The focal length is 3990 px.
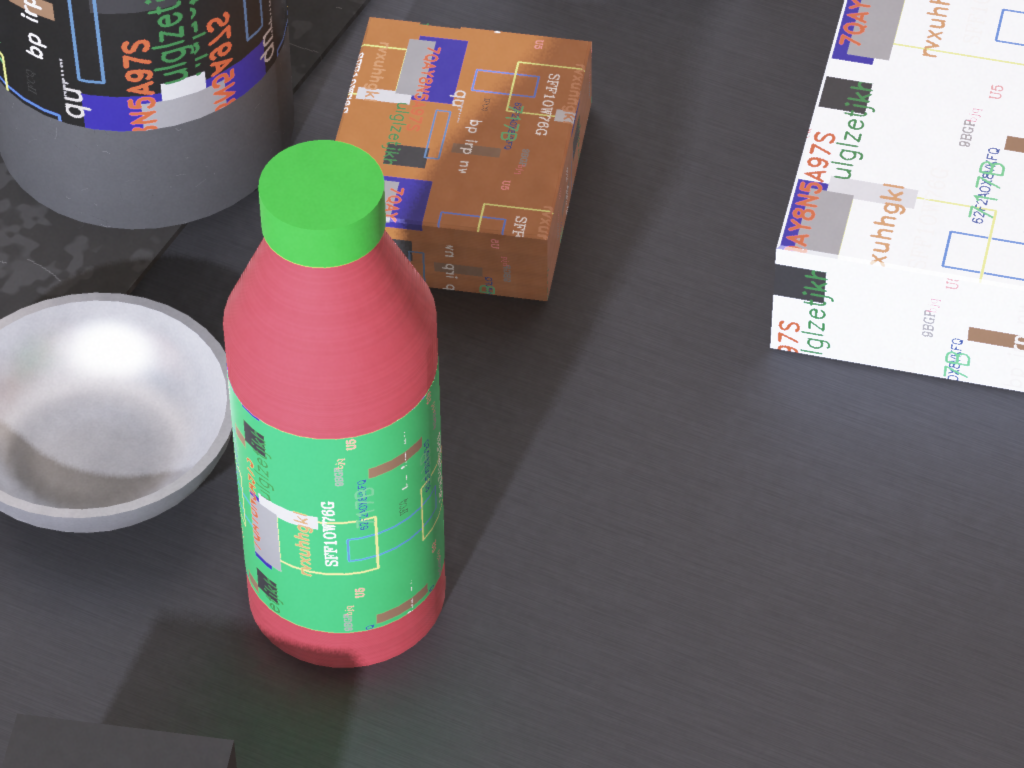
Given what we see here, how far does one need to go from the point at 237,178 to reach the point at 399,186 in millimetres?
53

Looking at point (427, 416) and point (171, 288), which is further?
point (171, 288)

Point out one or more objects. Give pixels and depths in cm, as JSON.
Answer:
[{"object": "bowl", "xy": [107, 411], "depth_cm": 110.2}]

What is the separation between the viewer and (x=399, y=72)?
1161 millimetres

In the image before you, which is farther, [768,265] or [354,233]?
[768,265]

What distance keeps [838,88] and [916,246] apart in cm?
6.4

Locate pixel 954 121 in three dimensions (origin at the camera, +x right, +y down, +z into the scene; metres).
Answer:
(0.124, -0.074, 1.124)

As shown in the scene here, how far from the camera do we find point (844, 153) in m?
1.116

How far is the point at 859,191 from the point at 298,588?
20.0cm

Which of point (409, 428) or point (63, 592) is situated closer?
point (409, 428)

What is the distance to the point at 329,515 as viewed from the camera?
1004 mm

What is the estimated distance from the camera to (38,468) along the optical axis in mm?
1089

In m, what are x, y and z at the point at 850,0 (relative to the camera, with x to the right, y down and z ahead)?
(0.098, -0.111, 1.157)

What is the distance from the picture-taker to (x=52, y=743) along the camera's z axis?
969 millimetres

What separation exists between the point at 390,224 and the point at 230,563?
0.113 metres

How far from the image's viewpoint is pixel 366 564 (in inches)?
40.16

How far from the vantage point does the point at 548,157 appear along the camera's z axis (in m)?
1.137

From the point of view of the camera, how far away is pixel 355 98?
45.42 inches
